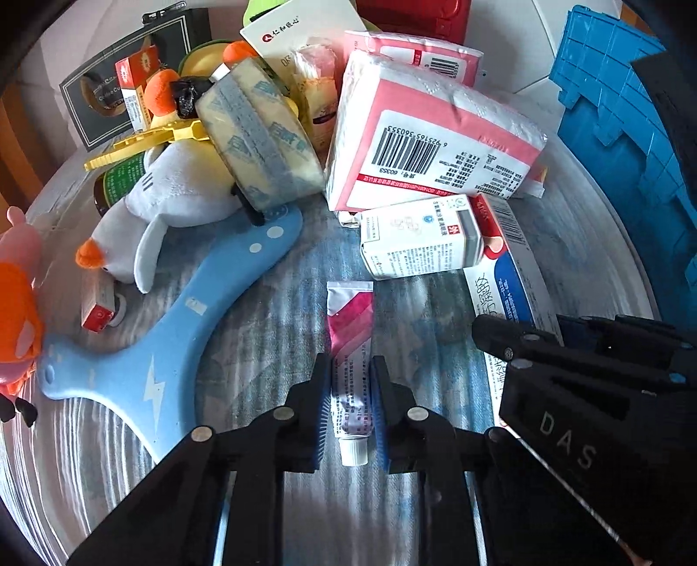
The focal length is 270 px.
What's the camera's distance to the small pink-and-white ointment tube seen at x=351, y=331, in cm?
about 12.6cm
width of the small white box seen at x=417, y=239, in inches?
about 1.6in
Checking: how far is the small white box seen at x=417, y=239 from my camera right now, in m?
about 0.126m
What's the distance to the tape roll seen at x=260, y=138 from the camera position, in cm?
about 11.3cm
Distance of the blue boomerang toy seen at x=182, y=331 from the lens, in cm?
about 12.1cm
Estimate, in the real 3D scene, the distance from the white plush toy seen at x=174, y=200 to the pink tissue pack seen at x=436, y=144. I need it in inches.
about 5.5in
